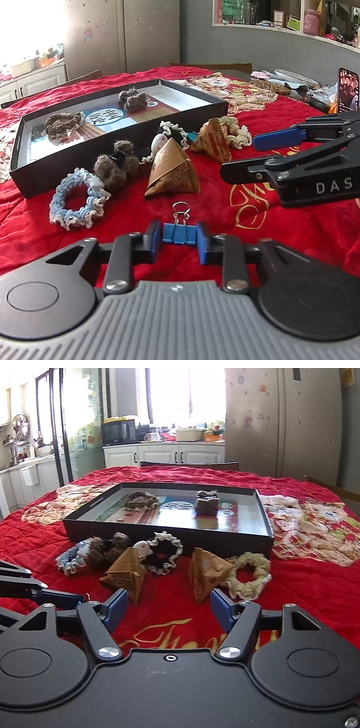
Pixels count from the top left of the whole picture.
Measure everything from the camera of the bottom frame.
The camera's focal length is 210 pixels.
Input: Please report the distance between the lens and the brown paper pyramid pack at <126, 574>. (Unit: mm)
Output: 202 mm.
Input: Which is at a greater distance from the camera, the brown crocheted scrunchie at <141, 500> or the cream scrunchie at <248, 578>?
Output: The brown crocheted scrunchie.
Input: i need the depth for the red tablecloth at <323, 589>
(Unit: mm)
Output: 208 mm.
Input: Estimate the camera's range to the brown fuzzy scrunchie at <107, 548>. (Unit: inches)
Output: 9.6 in.
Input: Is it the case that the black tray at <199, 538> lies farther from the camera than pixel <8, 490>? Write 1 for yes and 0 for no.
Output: 0
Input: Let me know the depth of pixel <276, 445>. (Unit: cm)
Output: 123.3 cm.
